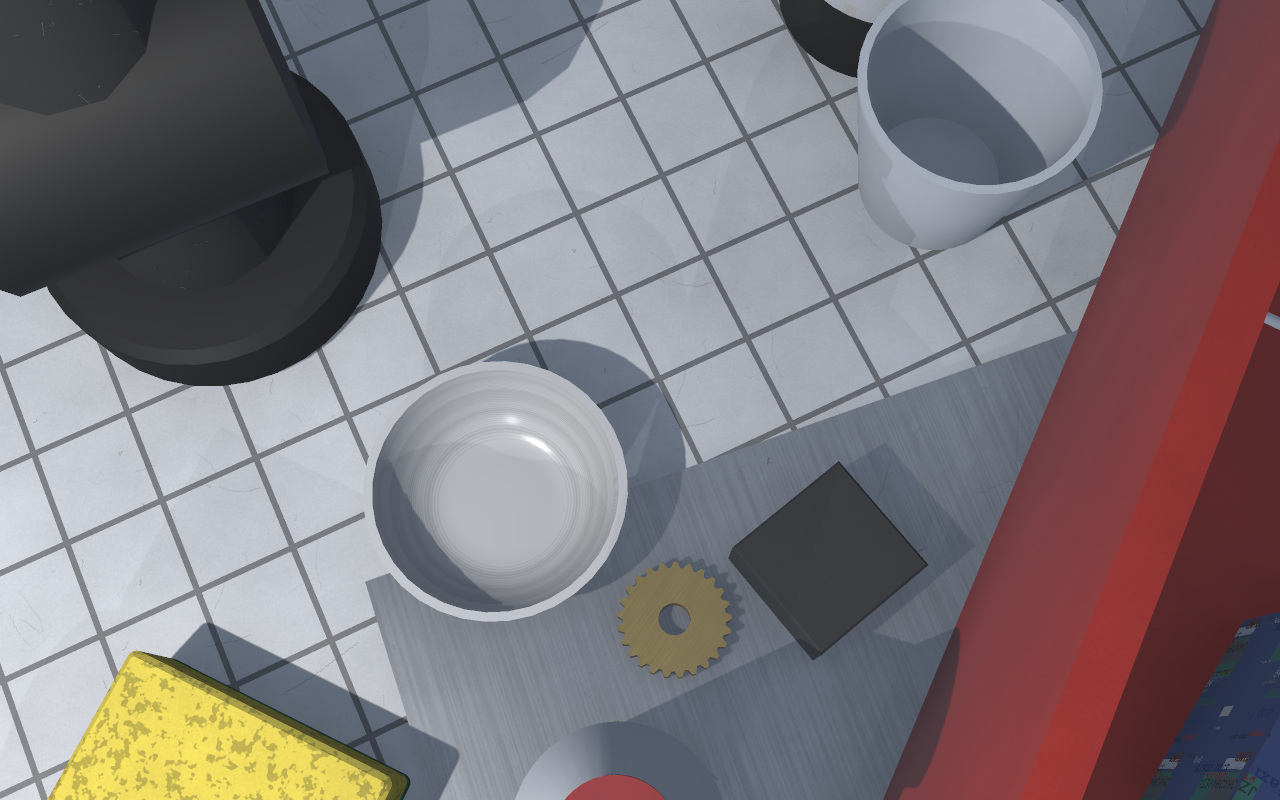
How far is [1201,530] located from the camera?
0.476m

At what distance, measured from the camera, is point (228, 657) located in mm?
470

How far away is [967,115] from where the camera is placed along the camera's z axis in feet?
1.667

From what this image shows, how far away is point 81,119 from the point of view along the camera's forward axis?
0.358 meters

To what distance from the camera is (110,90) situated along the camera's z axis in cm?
35.7

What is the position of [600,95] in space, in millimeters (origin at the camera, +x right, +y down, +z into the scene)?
(-15, -115, 523)

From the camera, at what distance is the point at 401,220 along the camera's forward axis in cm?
51.0

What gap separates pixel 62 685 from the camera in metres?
0.468

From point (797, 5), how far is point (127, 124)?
0.253 m

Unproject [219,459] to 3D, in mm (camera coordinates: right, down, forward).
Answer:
(-148, 21, 487)

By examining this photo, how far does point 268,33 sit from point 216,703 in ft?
0.673

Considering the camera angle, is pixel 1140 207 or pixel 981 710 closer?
pixel 981 710

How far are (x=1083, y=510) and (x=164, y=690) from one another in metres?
0.280

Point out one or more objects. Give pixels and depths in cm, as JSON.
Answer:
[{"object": "gear", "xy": [692, 601], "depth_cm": 46.4}, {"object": "cup", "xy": [968, 112], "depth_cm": 50.6}]

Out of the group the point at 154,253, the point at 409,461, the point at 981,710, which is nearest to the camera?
the point at 981,710

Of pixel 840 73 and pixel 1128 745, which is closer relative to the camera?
pixel 1128 745

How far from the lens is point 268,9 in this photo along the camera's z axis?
53.3 cm

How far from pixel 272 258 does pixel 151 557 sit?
11.2 centimetres
